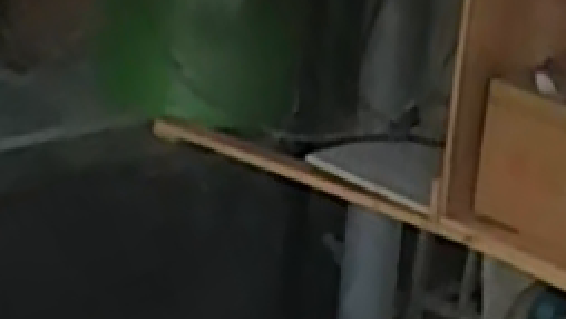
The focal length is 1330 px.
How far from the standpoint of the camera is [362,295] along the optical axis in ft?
9.61

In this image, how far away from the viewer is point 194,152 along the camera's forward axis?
7.905 feet

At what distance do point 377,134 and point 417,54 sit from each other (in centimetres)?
29.5

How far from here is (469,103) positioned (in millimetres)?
2013

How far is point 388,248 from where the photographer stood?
2803mm

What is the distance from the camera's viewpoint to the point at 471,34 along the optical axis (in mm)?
1929

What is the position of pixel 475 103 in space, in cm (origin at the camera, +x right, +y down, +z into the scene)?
(29.6, -8.5, 203.5)

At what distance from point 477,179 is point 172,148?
2.014ft

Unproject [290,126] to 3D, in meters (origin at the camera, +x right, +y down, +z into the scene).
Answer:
(0.014, -0.059, 2.350)

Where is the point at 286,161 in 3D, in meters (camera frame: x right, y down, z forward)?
(0.006, 0.004, 2.312)

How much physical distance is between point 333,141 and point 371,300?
0.71m

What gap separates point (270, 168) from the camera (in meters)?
2.36

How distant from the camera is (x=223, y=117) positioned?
7.983 ft

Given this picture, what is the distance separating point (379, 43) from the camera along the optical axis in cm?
256.6

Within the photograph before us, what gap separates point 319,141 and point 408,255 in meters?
0.64

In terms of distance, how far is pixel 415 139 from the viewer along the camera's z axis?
2380 mm

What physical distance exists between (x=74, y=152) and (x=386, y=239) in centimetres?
70.3

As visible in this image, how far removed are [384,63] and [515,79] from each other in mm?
681
